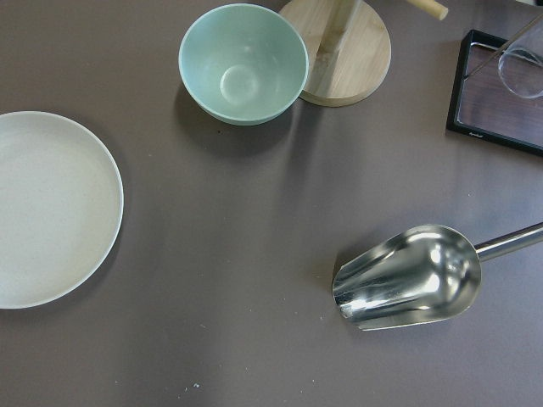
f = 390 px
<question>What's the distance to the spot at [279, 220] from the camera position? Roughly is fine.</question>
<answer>44 cm.</answer>
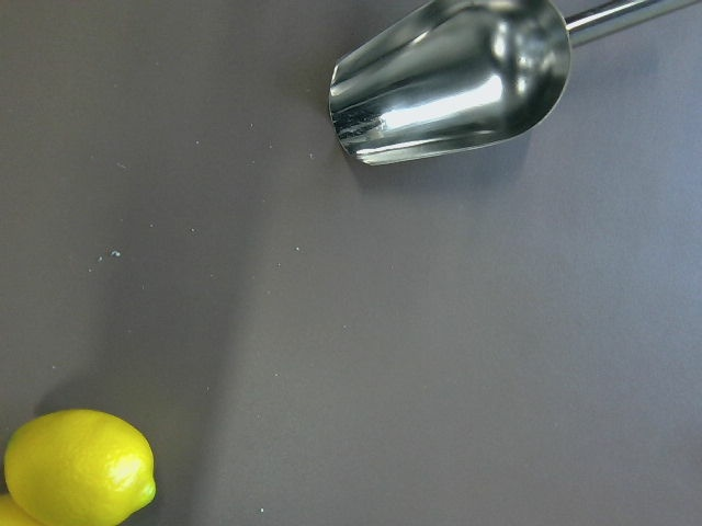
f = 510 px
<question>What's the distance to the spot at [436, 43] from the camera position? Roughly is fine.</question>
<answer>31 cm.</answer>
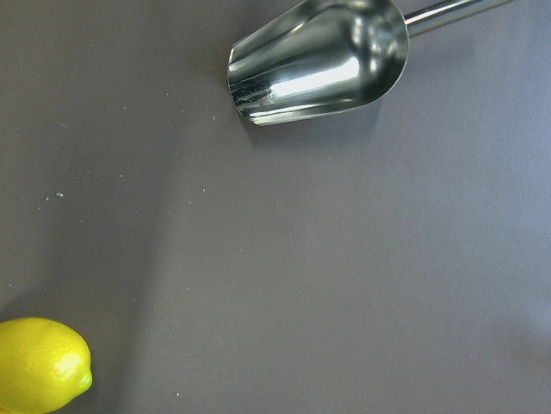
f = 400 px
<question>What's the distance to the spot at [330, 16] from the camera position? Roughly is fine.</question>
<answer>32 cm.</answer>
